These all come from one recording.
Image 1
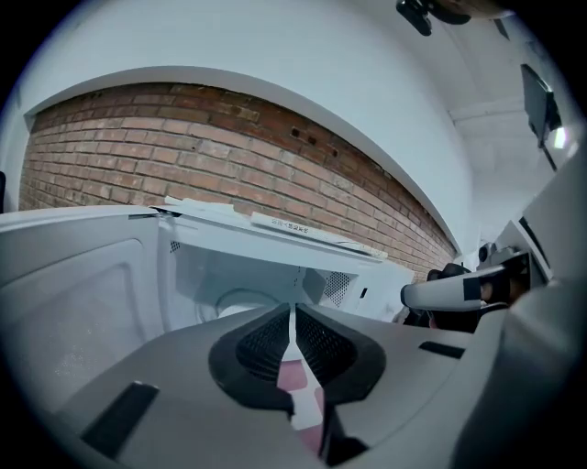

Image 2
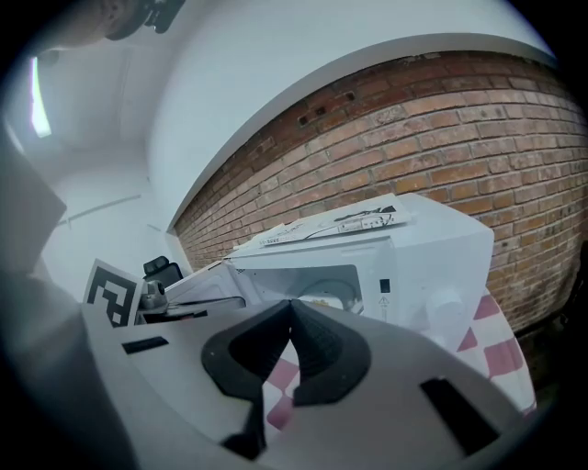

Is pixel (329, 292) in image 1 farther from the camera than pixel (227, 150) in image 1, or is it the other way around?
pixel (227, 150) in image 1

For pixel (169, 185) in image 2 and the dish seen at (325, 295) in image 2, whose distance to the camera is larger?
pixel (169, 185) in image 2

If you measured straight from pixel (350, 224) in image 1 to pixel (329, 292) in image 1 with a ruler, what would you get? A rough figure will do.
18 in

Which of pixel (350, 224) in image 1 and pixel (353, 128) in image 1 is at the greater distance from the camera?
pixel (350, 224) in image 1

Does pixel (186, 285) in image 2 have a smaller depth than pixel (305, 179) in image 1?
yes

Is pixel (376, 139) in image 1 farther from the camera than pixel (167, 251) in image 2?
no

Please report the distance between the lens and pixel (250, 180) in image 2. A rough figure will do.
27 in

